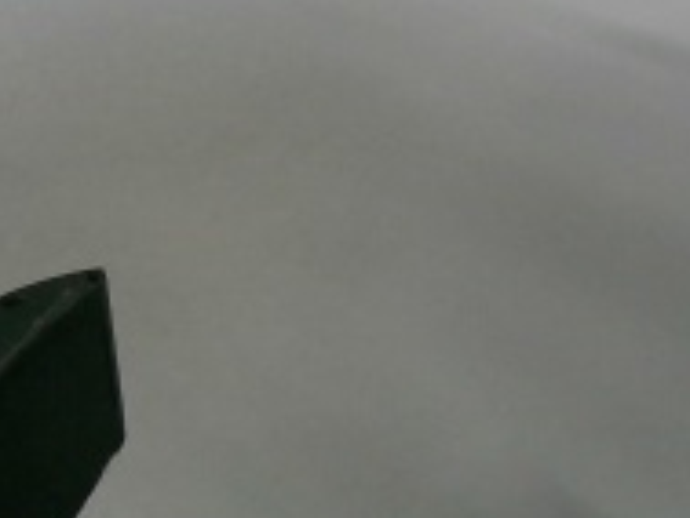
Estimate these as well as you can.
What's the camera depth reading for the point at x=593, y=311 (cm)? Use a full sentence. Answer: From the viewpoint of this photo, the point at x=593, y=311 is 16.8 cm away.
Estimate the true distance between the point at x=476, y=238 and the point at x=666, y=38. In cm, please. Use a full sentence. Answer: A straight line from the point at x=476, y=238 to the point at x=666, y=38 would be 10.3 cm long.
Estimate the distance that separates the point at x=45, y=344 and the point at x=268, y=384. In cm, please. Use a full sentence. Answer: The point at x=45, y=344 and the point at x=268, y=384 are 9.0 cm apart.
